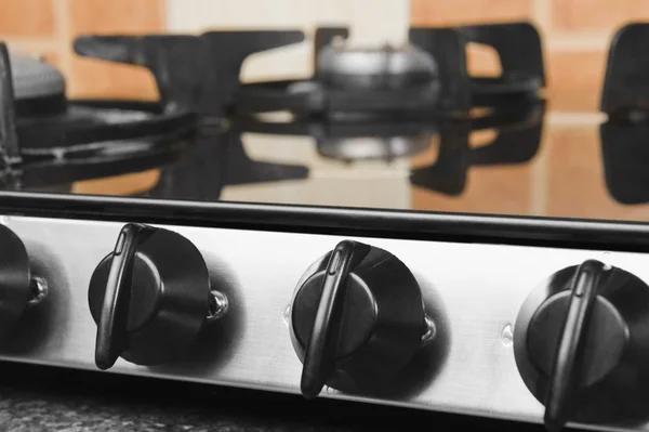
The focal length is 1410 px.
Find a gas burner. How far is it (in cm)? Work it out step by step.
Location: (406, 75)
Edge pixels: (235, 99), (542, 60)
Span in pixels = √((542 - 235)² + (99 - 60)²) = 309 px
True span ≈ 17.2 cm
Depth = focal length × true span / span in pixels = 1410 × 17.2 / 309 = 78.5 cm
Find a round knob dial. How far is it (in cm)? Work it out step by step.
Location: (356, 319)
Edge pixels: (314, 396), (384, 250)
Span in pixels = √((384 - 314)² + (396 - 250)²) = 162 px
True span ≈ 5.1 cm
Depth = focal length × true span / span in pixels = 1410 × 5.1 / 162 = 44.4 cm
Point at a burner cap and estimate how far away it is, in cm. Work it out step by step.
Location: (375, 67)
Edge pixels: (317, 66), (436, 67)
Span in pixels = √((436 - 317)² + (67 - 66)²) = 119 px
True span ≈ 6.5 cm
Depth = focal length × true span / span in pixels = 1410 × 6.5 / 119 = 77.0 cm
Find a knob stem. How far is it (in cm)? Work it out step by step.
Location: (329, 317)
Edge pixels: (307, 397), (349, 240)
Span in pixels = √((349 - 307)² + (397 - 240)²) = 163 px
True span ≈ 5.0 cm
Depth = focal length × true span / span in pixels = 1410 × 5.0 / 163 = 43.3 cm
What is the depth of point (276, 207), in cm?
46.5
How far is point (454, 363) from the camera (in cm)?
45.2
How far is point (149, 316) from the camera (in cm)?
45.6
